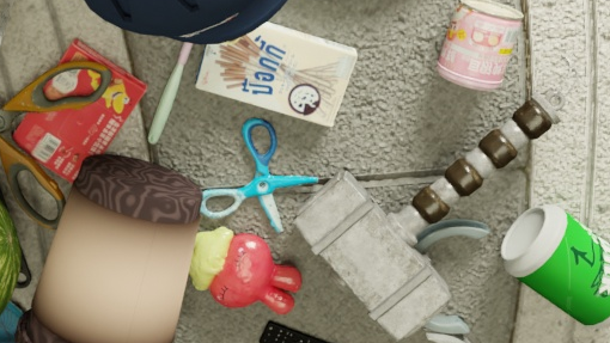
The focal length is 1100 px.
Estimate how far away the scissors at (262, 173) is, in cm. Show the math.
Edges: (268, 122), (210, 218)
True span parallel to the image plane ≈ 12.2 cm
Span in pixels = √((268 − 210)² + (218 − 122)²) = 112 px
Depth = focal length × true span / span in pixels = 1100 × 12.2 / 112 = 119.8 cm
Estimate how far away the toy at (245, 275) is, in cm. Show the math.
Edges: (191, 260), (301, 285)
True span parallel to the image plane ≈ 12.5 cm
Span in pixels = √((301 − 191)² + (285 − 260)²) = 113 px
Depth = focal length × true span / span in pixels = 1100 × 12.5 / 113 = 121.7 cm
